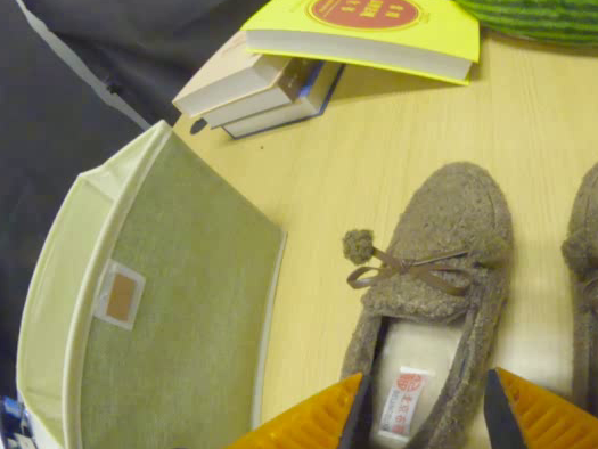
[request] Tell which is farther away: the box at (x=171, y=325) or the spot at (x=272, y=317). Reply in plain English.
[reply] The spot at (x=272, y=317) is further away.
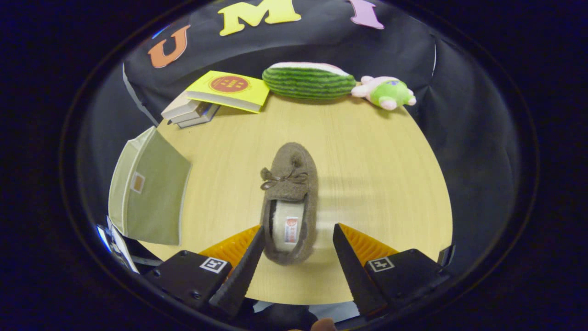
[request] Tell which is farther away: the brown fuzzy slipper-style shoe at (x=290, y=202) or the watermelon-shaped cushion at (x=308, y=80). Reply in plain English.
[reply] The watermelon-shaped cushion is further away.
